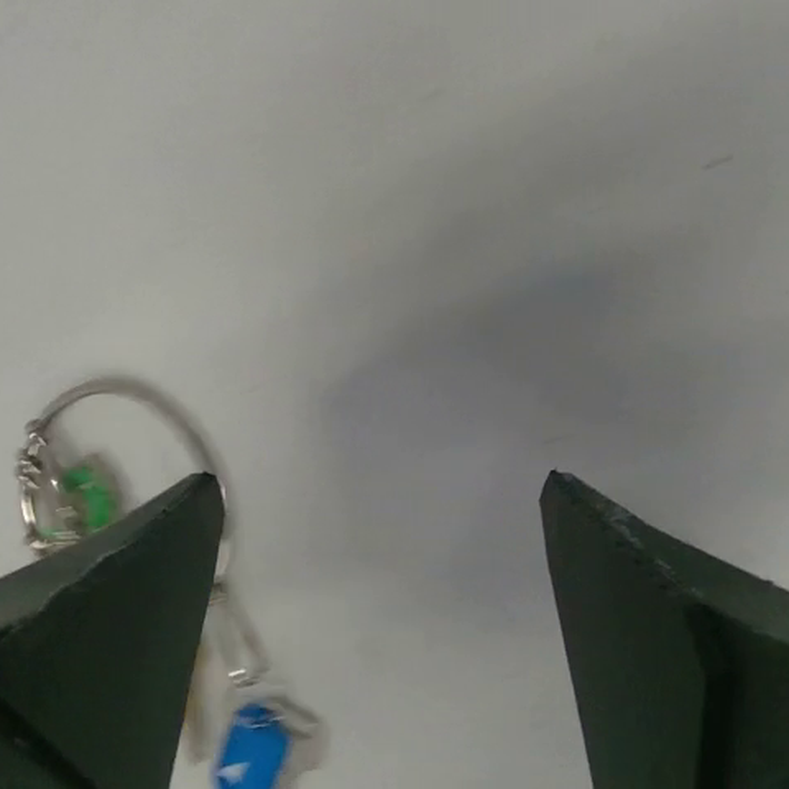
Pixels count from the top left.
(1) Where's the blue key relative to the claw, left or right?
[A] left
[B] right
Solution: [A] left
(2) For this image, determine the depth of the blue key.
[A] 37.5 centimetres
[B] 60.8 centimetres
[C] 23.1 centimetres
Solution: [C] 23.1 centimetres
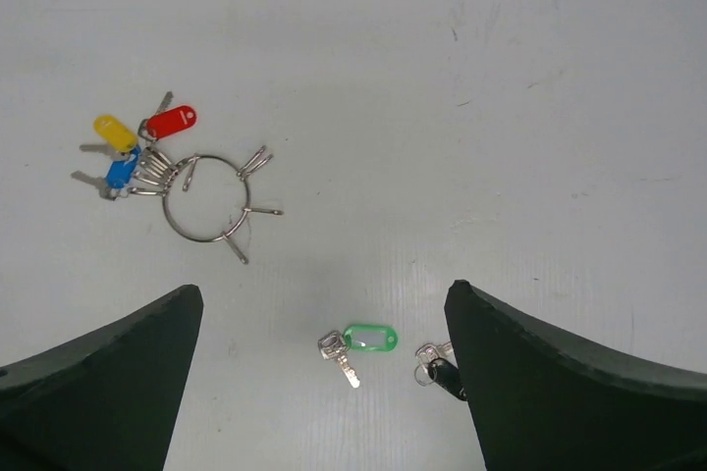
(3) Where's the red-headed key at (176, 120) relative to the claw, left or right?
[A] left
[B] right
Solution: [A] left
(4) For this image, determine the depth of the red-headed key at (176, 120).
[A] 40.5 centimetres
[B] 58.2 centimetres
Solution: [A] 40.5 centimetres
